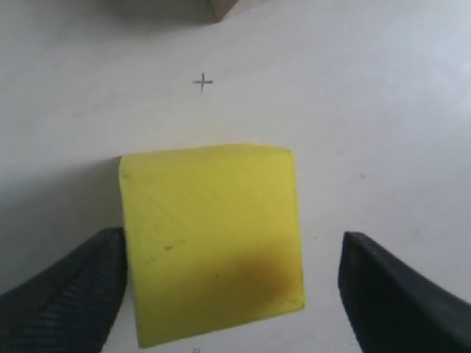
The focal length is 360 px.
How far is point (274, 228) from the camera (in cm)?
13.0
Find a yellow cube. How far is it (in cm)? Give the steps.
Pixel: (211, 220)
Opposite edges: (128, 252), (298, 233)
Apparent size = sqrt((298 - 128)**2 + (252 - 233)**2) = 171 px
Actual size ~ 6.0 cm
Distance = focal length * actual size / apparent size = 360 * 6.0 / 171 = 12.6 cm
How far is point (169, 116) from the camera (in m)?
0.18
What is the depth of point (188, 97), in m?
0.18
